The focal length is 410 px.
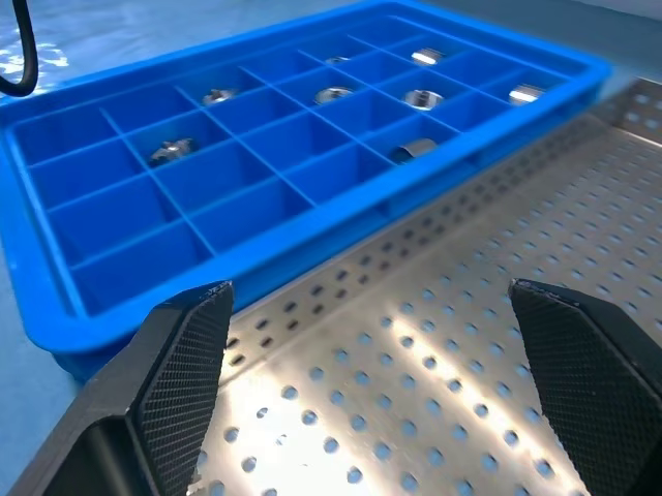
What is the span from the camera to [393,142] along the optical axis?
0.292 meters

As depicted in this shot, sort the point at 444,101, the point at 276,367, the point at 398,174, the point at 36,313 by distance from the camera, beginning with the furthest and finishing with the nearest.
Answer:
the point at 444,101 → the point at 398,174 → the point at 276,367 → the point at 36,313

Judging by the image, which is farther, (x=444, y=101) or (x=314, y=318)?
(x=444, y=101)

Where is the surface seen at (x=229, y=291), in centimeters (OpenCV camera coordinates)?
(-2.3, 1.1, 9.9)

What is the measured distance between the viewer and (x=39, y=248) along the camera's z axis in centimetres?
18.7

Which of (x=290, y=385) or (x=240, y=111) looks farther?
(x=240, y=111)

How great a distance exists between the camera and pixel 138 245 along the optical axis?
0.208 meters

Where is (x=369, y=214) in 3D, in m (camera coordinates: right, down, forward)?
(0.028, -0.020, 0.250)

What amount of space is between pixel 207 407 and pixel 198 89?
0.321 metres

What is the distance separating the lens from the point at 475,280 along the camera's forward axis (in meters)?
0.235

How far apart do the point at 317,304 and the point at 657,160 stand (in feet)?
0.974

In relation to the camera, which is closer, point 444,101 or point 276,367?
point 276,367

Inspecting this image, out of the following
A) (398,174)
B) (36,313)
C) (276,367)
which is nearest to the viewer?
(36,313)

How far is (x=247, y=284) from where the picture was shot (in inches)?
8.47

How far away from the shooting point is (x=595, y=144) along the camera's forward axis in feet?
1.058

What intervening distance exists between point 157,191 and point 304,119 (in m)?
0.116

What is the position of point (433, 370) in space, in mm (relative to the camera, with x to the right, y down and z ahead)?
(53, 60, 198)

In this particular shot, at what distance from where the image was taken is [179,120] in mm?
292

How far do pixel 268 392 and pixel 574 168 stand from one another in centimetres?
27.2

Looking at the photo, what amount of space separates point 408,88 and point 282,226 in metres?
0.195

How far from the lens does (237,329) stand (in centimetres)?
17.3

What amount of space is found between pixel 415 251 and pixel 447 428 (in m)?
0.097

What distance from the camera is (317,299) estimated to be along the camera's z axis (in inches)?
7.89
